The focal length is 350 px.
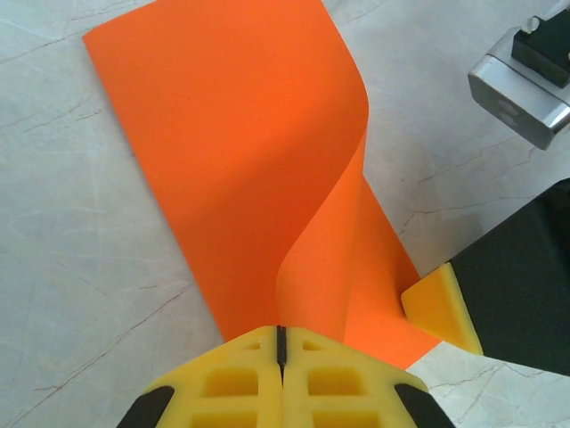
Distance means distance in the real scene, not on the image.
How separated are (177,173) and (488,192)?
16.6cm

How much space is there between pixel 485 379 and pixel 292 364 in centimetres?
14.7

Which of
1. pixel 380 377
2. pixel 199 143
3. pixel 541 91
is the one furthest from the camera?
pixel 199 143

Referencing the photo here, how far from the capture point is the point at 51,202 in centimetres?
13.5

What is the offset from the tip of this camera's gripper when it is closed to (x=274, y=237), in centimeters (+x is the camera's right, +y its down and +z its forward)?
(-0.3, -2.5, 6.2)

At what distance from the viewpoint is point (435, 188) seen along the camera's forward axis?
18.4 centimetres

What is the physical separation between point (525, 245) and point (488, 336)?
0.04m

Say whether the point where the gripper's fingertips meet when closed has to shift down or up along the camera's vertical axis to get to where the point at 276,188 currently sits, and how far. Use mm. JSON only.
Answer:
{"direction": "up", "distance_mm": 47}

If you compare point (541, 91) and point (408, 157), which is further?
point (408, 157)

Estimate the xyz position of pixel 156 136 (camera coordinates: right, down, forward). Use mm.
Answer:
(-53, -34, 151)

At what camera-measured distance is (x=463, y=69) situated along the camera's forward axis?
0.21 meters

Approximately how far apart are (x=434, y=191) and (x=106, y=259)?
0.522 feet

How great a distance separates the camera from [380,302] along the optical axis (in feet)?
0.53

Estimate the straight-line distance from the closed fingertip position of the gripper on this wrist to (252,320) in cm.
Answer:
5.4

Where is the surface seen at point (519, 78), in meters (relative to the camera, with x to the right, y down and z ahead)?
(0.088, -0.050, 0.127)

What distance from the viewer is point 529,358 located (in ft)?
0.38

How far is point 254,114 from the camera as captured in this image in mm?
165

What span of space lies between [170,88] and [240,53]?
4.0 cm

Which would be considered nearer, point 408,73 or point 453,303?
point 453,303

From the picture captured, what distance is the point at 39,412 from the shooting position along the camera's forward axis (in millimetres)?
120

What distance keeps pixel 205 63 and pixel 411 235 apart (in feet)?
0.43

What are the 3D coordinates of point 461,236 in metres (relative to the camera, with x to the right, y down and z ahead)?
(0.095, 0.011, 0.182)

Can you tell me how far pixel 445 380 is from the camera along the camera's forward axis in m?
0.16

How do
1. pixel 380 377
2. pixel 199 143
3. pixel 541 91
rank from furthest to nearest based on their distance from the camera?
pixel 199 143 → pixel 541 91 → pixel 380 377

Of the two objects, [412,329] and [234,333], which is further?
[412,329]

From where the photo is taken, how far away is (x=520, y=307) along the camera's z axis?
11.7cm

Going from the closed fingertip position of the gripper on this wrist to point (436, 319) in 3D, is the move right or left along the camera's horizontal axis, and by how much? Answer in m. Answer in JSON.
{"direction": "right", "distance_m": 0.063}
